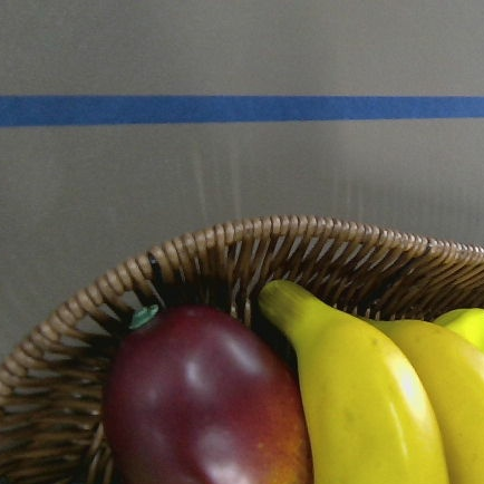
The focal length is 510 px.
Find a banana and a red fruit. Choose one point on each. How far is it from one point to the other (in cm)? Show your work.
Banana: pixel (373, 428), depth ≈ 14.3 cm
Red fruit: pixel (206, 432), depth ≈ 14.5 cm
Offset across the image ≈ 4.7 cm
Depth offset = 14.5 - 14.3 = 0.2 cm
Total distance = √(offset across the image² + depth offset²) = √(4.7² + 0.2²) = 4.7 cm
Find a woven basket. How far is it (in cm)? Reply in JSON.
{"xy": [30, 429], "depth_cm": 15.9}
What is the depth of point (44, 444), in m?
0.166
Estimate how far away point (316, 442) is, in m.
0.153
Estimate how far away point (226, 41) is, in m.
0.193
